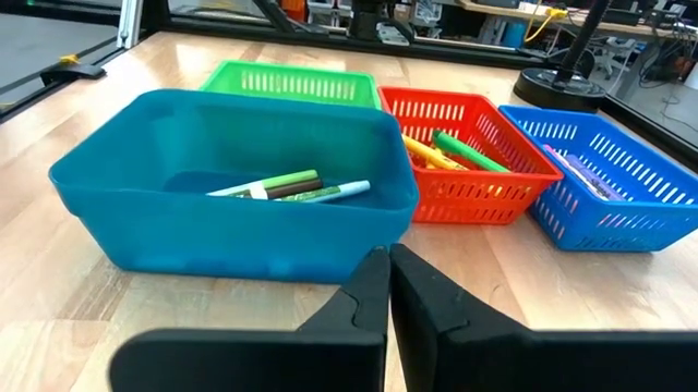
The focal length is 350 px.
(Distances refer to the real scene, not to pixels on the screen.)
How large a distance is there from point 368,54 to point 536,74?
279mm

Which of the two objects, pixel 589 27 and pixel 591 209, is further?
pixel 589 27

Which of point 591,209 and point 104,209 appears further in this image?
point 591,209

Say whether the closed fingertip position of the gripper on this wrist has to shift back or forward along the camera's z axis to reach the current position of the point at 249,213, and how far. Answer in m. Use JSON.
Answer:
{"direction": "forward", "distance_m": 0.063}

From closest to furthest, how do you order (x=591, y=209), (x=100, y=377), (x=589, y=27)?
1. (x=100, y=377)
2. (x=591, y=209)
3. (x=589, y=27)

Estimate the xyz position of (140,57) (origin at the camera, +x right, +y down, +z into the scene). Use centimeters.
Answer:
(-29.5, -20.1, 49.6)

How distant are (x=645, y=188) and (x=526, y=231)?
0.112 metres

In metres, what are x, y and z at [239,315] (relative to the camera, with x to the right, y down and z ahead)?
(-0.060, 0.062, 0.193)

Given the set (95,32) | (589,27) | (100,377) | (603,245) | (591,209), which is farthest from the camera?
(95,32)

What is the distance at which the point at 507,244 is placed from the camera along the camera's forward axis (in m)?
0.269

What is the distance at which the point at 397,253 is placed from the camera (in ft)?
0.325

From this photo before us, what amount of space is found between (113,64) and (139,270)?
38.6 centimetres

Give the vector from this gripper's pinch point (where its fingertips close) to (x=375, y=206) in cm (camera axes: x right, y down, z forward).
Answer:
(0.9, -1.4, 16.8)

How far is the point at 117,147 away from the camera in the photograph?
0.216m

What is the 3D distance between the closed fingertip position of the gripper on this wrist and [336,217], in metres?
0.069

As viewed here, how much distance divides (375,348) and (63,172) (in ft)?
0.663

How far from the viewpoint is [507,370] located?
0.133 feet

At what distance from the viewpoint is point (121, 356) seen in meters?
0.038

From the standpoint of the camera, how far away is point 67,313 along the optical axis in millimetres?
182

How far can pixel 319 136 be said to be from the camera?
10.76 inches

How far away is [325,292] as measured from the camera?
21.2 cm

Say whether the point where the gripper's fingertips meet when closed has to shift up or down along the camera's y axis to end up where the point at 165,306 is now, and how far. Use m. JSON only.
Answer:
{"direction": "down", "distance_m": 0.039}

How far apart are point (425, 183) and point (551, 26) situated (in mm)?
2377

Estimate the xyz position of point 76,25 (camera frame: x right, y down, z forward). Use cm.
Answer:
(-47.4, -30.4, 61.4)

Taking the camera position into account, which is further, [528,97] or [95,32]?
[95,32]

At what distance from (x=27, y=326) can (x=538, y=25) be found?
2654 mm

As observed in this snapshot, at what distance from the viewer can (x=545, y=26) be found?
2054 mm
